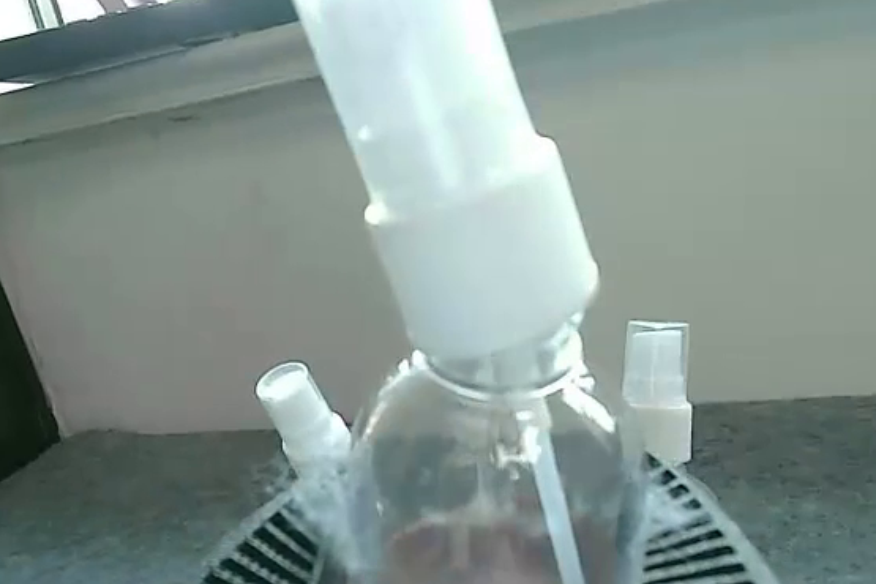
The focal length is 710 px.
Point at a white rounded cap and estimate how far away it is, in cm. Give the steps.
Location: (314, 434)
Endpoints: (274, 427), (325, 403)
Size in pixels = √((325 - 274)² + (427 - 403)²) = 56 px
Real size ≈ 1.9 cm
Depth = focal length · real size / size in pixels = 710 · 1.9 / 56 = 24.1 cm
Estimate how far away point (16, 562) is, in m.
0.43
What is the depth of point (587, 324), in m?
0.45
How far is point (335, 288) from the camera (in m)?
0.48
